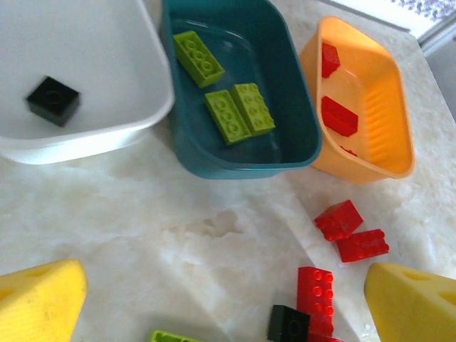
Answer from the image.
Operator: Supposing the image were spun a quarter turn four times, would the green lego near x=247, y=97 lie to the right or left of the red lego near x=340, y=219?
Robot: Left
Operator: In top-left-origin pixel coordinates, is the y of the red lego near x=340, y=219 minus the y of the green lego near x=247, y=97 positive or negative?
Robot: Positive
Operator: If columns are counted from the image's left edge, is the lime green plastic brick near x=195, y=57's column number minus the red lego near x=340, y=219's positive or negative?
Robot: Negative
